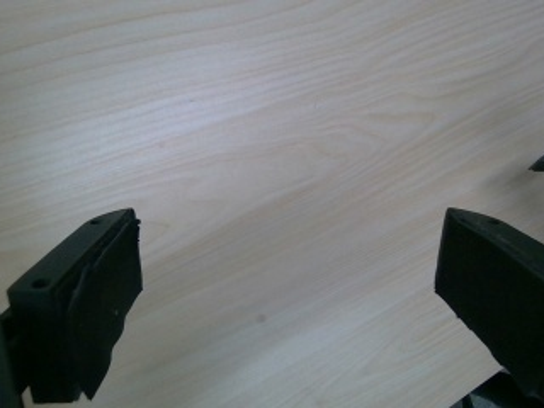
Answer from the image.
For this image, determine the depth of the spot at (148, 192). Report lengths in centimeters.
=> The camera is 23.7 centimeters from the spot at (148, 192).
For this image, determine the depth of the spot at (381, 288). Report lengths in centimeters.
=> The camera is 30.4 centimeters from the spot at (381, 288).
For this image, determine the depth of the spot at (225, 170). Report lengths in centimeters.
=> The camera is 25.6 centimeters from the spot at (225, 170).
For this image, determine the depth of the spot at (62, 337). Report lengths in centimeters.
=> The camera is 6.1 centimeters from the spot at (62, 337).
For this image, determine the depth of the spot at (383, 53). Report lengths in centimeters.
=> The camera is 30.6 centimeters from the spot at (383, 53).
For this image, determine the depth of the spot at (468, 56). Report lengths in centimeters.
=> The camera is 34.0 centimeters from the spot at (468, 56).
